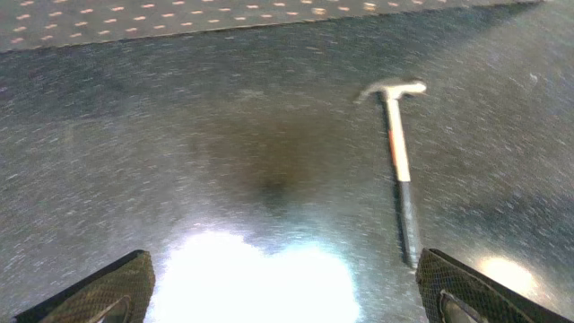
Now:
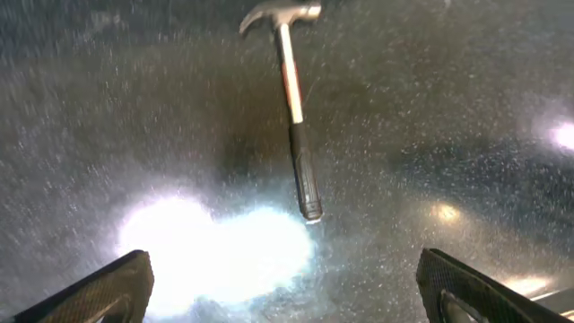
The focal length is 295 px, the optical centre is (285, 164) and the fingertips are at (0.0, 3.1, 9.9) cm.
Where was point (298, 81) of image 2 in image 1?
[405, 145]
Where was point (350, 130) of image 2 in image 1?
[447, 188]
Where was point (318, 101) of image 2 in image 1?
[419, 162]
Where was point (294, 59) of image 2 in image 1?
[402, 127]
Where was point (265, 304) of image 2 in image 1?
out of view
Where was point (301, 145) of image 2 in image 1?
[406, 200]
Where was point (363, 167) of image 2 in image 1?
[460, 223]
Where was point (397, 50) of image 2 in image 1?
[489, 119]
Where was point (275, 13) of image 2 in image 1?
[385, 89]
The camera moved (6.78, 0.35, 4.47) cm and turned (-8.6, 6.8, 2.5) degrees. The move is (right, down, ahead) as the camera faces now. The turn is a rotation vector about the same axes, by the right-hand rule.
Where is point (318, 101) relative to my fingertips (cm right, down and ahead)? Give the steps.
In image 1: (419, 162)
Lens distortion: small
With the camera's turn undone = (419, 162) rotated by (8.6, -6.8, -2.5) degrees = (379, 113)
Disparity in x = 379 − 318 = 61 px
Pixels from centre = 379 − 285 = 94 px
Depth = (focal length × move right − pixels from centre × move ahead) / disparity = (295 × 6.78 − 94 × 4.47) / 61 = (2000.1 − 420.18) / 61 = 1579.92 / 61 = 25.9 cm
Right of the camera = (x − centre x) × depth / focal length = (318 − 285) × 25.9 / 295 = 2.9 cm
Down from the camera = (y − centre y) × depth / focal length = (101 − 164) × 25.9 / 295 = -5.5 cm
From the fingertips = (right, down, depth) − fingertips = (2.9, -5.5, 25.9) − (0.0, 3.1, 9.9) = (2.9, -8.6, 16.0) cm
Between the fingers? no
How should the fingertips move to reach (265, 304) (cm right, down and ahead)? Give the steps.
In image 1: out of view, so can't triangulate
Depth by eye ≈ 25.5 cm
Right of the camera = (x − centre x) × depth / focal length = (265 − 285) × 25.5 / 295 = -1.7 cm
Down from the camera = (y − centre y) × depth / focal length = (304 − 164) × 25.5 / 295 = 12.1 cm
From the fingertips = (right, down, depth) − fingertips = (-1.7, 12.1, 25.5) − (0.0, 3.1, 9.9) = (-1.7, 9.0, 15.6) cm
Between the fingers? no
